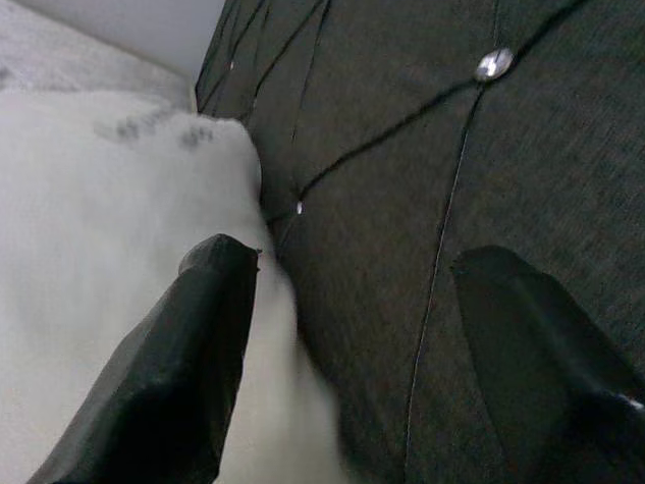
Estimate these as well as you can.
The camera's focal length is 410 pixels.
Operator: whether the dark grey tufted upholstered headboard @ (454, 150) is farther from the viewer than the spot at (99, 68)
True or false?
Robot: false
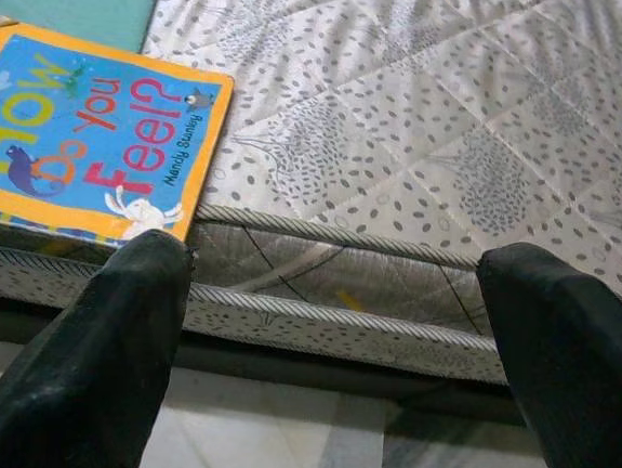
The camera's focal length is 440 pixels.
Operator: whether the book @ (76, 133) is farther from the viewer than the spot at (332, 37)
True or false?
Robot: false
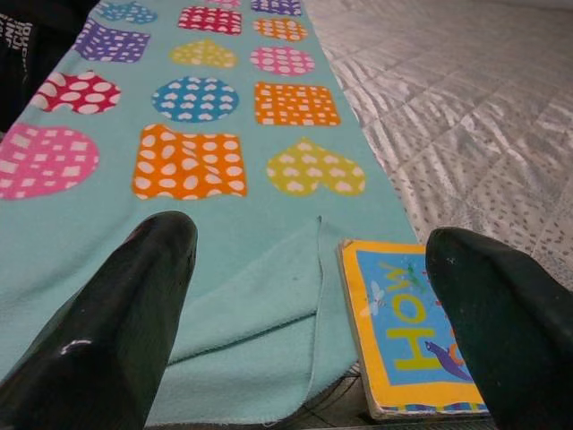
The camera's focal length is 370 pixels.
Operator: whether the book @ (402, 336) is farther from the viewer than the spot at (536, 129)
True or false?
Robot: false
